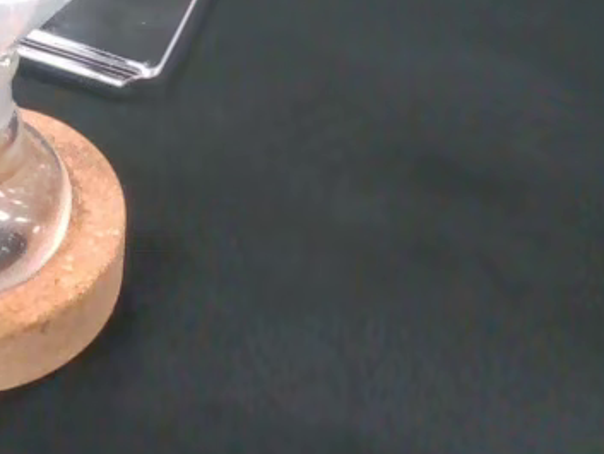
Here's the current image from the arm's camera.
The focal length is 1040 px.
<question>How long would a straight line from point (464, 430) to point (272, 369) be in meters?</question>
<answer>0.057 meters</answer>
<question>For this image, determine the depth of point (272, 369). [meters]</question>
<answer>0.298 meters</answer>
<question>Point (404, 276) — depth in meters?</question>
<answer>0.324 meters</answer>
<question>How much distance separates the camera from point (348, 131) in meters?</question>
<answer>0.356 meters</answer>
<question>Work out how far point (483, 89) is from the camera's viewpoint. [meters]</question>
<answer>0.380 meters</answer>
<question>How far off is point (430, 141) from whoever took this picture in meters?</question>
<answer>0.360 meters</answer>
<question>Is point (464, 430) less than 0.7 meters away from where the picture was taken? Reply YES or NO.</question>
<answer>YES</answer>
